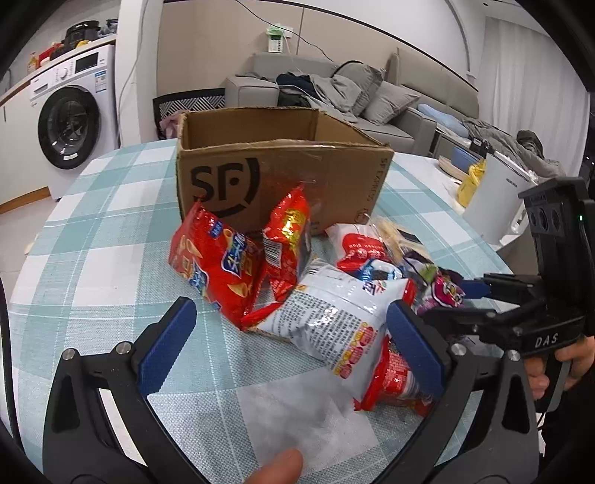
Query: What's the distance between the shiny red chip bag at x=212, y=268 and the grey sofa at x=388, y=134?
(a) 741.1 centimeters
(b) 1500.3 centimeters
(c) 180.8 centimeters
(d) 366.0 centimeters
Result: (c) 180.8 centimeters
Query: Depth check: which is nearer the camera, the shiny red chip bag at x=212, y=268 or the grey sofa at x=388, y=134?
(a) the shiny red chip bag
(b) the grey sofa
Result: (a) the shiny red chip bag
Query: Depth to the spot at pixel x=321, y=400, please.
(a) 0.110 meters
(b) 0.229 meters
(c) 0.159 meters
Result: (c) 0.159 meters
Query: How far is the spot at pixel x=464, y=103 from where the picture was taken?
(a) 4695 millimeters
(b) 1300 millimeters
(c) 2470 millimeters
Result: (c) 2470 millimeters
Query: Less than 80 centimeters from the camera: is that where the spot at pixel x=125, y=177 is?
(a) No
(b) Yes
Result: (b) Yes
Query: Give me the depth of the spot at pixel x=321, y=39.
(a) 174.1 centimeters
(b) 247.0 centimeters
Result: (a) 174.1 centimeters
